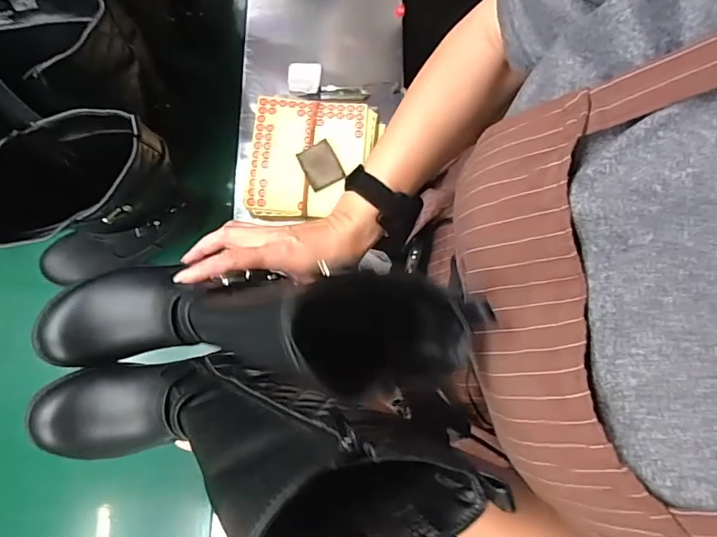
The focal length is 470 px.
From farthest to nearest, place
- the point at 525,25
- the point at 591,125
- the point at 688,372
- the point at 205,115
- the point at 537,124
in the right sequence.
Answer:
the point at 205,115, the point at 525,25, the point at 537,124, the point at 591,125, the point at 688,372

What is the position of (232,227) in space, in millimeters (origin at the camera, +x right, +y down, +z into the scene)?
(-113, -37, 414)

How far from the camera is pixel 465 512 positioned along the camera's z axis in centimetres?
24.2

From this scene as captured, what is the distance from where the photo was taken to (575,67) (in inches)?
10.48

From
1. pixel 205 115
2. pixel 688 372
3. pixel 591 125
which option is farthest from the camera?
pixel 205 115

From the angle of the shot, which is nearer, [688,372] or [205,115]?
[688,372]

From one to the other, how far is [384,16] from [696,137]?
2.644ft

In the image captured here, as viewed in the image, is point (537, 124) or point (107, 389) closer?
point (537, 124)

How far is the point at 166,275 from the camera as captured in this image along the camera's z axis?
384 millimetres

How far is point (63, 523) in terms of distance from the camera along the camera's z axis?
2.108 feet

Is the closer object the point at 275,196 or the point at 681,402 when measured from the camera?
the point at 681,402

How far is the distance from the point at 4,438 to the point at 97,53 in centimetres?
59.7

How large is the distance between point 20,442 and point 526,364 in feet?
2.475

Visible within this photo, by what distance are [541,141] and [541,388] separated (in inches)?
5.03

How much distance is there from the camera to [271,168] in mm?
655

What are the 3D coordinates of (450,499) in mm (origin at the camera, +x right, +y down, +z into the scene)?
(47, 120, 250)

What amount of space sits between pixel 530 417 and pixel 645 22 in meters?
0.195

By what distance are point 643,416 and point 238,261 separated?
282 mm

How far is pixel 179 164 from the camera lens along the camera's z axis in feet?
2.933

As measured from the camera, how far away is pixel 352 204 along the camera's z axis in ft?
1.395

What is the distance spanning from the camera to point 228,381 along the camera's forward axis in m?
0.339

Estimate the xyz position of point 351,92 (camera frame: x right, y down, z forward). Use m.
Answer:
(-0.013, -0.266, 0.716)

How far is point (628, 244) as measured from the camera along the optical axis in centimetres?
22.9
